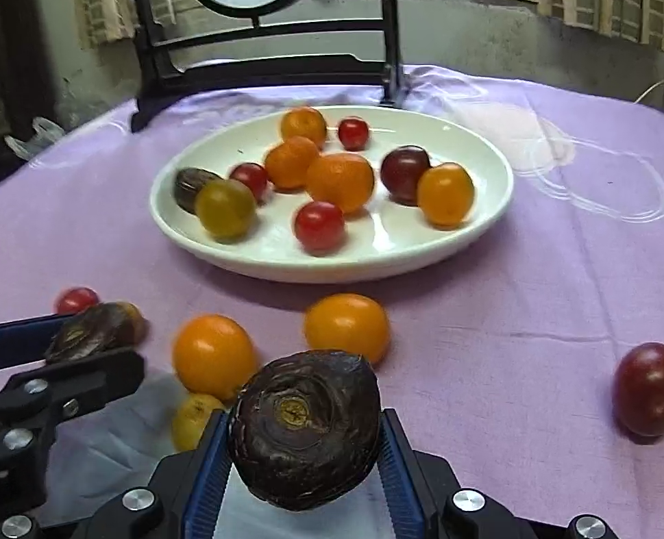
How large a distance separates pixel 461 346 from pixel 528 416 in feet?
0.160

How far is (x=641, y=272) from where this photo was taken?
0.744ft

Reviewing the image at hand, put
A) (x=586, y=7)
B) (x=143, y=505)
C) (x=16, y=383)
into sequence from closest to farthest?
(x=143, y=505) < (x=16, y=383) < (x=586, y=7)

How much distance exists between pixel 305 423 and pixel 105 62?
62.08 inches

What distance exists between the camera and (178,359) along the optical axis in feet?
0.571

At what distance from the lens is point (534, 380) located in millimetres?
180

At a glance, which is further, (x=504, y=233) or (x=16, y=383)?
(x=504, y=233)

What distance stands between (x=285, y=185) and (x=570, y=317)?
0.695 ft

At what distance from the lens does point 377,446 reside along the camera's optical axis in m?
0.105

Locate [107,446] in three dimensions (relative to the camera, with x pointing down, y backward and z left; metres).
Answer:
(0.081, -0.164, 0.104)

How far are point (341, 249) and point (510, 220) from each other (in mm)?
125

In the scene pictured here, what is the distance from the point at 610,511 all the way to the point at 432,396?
9.8cm

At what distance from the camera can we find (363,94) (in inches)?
19.98

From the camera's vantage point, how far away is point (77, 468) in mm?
153

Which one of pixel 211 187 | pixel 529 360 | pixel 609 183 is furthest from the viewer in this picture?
pixel 609 183

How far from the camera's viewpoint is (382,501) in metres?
0.142

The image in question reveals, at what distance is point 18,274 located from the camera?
27.7 cm

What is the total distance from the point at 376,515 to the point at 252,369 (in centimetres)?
8.1

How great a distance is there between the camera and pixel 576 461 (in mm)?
144

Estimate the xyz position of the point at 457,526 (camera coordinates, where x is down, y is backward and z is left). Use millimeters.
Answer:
(49, -68, -25)

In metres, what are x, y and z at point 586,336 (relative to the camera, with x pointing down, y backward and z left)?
(0.032, -0.196, -0.138)

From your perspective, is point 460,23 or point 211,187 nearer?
point 211,187

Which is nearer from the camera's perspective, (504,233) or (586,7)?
(504,233)
